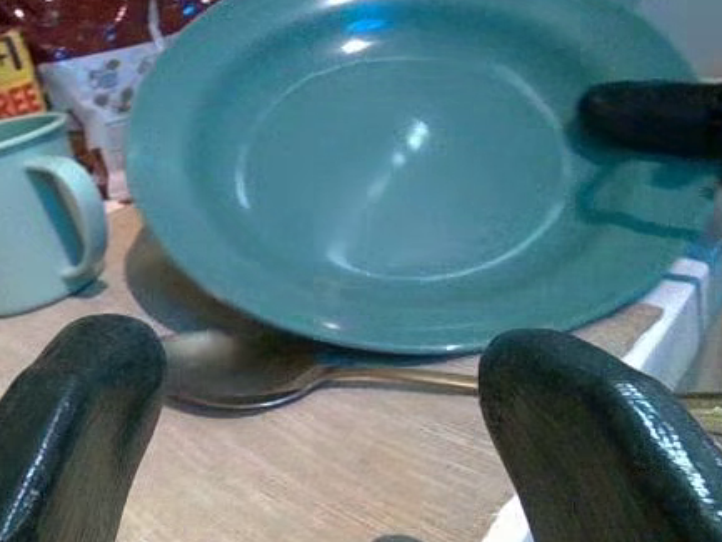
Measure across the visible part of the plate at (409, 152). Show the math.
True span ≈ 19.7 cm
Endpoints: (127, 152), (627, 152)
Span in the image = 627 - 127 = 500 px
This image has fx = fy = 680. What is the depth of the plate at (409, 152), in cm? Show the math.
Distance = focal length × true span / span in the image = 680 × 19.7 / 500 = 26.8 cm
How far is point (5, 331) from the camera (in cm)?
30.6
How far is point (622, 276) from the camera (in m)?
0.226
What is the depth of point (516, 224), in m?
0.262
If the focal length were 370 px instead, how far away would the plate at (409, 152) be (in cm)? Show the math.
Distance = focal length × true span / span in the image = 370 × 19.7 / 500 = 14.6 cm
